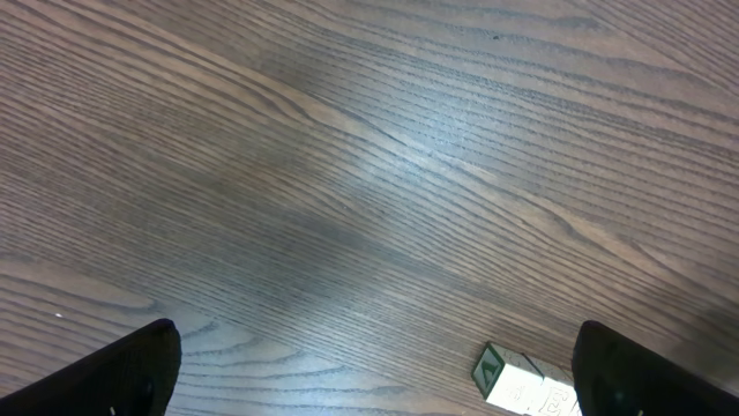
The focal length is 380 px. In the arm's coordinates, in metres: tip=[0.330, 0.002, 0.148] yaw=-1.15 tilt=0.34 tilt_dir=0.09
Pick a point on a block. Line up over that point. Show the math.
Block: pixel (506, 377)
Where the gripper would land: (343, 227)
Gap right in the image ≈ 0.105 m
Gap up in the image ≈ -0.095 m
Image right, in the arm's axes = (cos(yaw), sin(yaw)) = (cos(-1.15), sin(-1.15)) = (0.408, -0.913)
Image up, in the arm's axes = (-sin(yaw), cos(yaw)) = (0.913, 0.408)
Move = gap right × image right + gap up × image up = 0.105 × (0.408, -0.913) + (-0.095) × (0.913, 0.408) = (-0.044, -0.135) m
New position = tip + move = (0.330, 0.002) + (-0.044, -0.135) = (0.286, -0.133) m
Distance to move = √((-0.044)² + (-0.135)²) = 0.142 m
Lined up already (within 0.02 m)? 0.142 ≥ 0.02, so no
